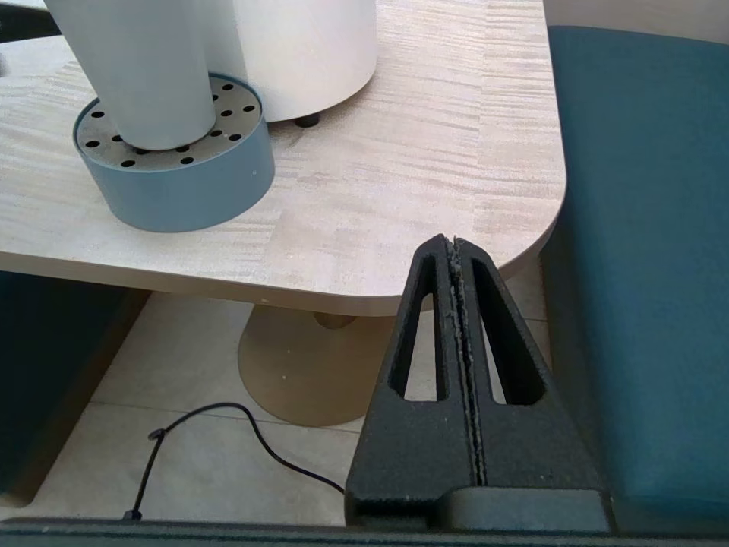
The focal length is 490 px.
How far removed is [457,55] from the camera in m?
0.500

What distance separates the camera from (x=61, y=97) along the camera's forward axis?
45.8 centimetres

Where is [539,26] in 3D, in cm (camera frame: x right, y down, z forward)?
(20.0, -28.2, 54.4)

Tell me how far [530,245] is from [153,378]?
100.5cm

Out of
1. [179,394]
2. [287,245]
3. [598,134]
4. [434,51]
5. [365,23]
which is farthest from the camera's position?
[179,394]

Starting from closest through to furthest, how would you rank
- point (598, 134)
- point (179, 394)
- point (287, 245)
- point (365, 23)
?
point (287, 245) → point (365, 23) → point (598, 134) → point (179, 394)

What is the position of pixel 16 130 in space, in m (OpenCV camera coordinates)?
(-0.285, -0.118, 0.424)

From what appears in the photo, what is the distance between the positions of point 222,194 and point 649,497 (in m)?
0.542

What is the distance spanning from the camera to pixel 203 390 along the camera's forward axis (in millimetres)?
1085

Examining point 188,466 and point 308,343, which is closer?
point 188,466

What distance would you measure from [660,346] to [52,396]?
1.029 meters

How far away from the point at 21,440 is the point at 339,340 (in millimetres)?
605

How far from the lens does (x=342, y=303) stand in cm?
30.1

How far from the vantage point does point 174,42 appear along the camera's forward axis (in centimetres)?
27.6

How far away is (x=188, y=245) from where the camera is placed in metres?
0.328

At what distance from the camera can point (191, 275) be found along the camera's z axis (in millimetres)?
310

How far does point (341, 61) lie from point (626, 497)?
1.785 feet

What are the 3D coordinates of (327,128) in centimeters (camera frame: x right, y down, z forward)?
(-3.0, -12.2, 41.4)

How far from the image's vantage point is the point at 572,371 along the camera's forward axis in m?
0.736

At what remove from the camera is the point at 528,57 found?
49.6cm

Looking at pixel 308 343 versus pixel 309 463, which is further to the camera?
pixel 308 343

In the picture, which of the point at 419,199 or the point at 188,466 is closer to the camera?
the point at 419,199

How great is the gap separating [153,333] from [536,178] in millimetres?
1054
